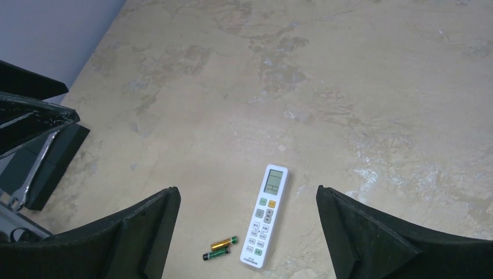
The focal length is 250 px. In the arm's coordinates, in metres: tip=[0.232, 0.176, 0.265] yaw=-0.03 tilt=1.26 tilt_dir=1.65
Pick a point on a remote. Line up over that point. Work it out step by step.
Remote: at (267, 206)
Going straight down, the gripper lands at: (305, 229)
Error right in the picture ≈ -0.049 m
Error up in the picture ≈ 0.033 m
Picture right, in the arm's axes = (cos(yaw), sin(yaw)) = (cos(-0.03), sin(-0.03)) = (1.000, -0.030)
Picture up, in the arm's axes = (-sin(yaw), cos(yaw)) = (0.030, 1.000)
Move = error right · picture right + error up · picture up = -0.049 · (1.000, -0.030) + 0.033 · (0.030, 1.000) = (-0.048, 0.034) m
New position = tip + move = (0.232, 0.176) + (-0.048, 0.034) = (0.184, 0.210) m
Distance to move = √((-0.048)² + 0.034²) = 0.059 m
Lined up to begin with (within 0.02 m)? 0.059 ≥ 0.02, so no
